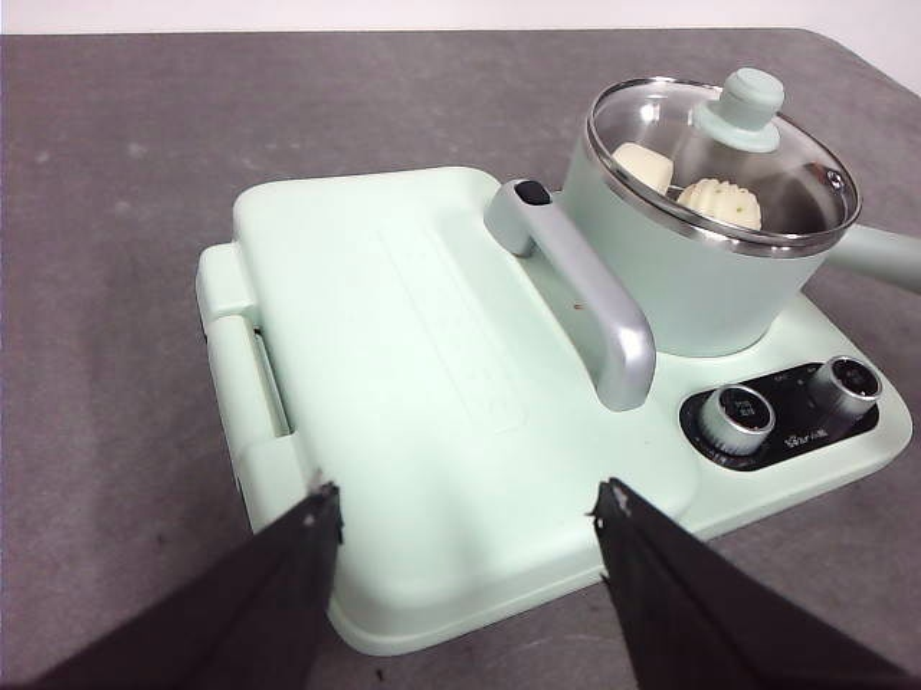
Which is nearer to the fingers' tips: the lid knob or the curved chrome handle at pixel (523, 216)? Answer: Closer one's the curved chrome handle.
